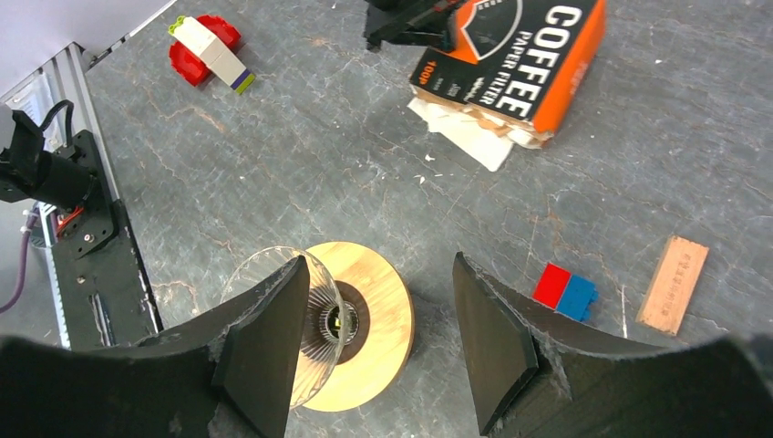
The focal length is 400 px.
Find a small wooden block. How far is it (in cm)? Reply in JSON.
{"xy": [675, 278], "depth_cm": 30.1}
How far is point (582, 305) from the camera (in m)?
0.299
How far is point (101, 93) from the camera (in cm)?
60.6
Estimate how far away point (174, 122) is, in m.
0.538
